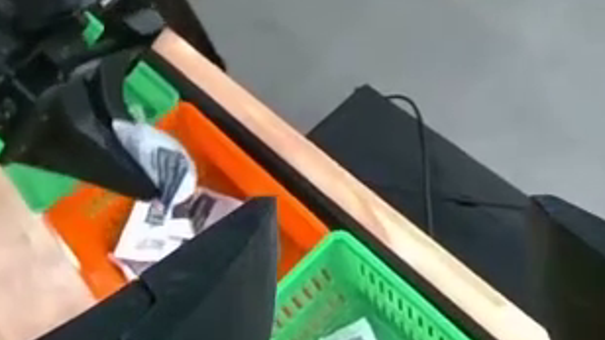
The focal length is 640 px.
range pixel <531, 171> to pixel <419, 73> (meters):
0.378
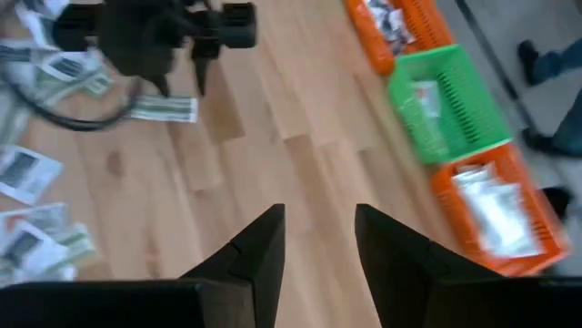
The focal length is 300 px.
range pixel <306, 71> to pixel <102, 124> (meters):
0.266
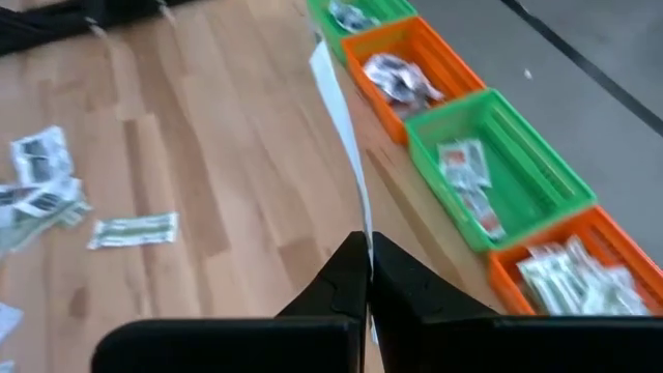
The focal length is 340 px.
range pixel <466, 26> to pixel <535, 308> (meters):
1.853
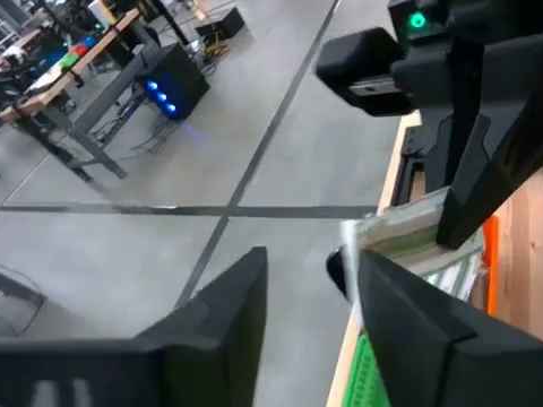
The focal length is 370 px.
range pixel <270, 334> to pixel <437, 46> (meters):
1.442
